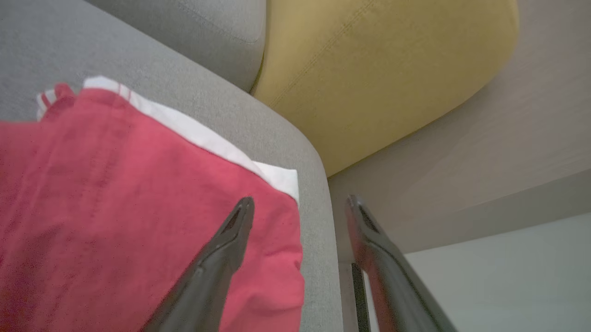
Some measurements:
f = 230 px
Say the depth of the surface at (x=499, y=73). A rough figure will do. The depth is 39 cm.
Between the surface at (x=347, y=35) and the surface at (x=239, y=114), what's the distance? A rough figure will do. The distance is about 20 cm.
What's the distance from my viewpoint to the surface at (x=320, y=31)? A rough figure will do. 34 cm, roughly.
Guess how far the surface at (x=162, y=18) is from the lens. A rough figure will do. About 33 cm from the camera.
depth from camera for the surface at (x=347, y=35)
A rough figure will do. Maybe 32 cm.
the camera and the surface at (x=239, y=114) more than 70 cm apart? no
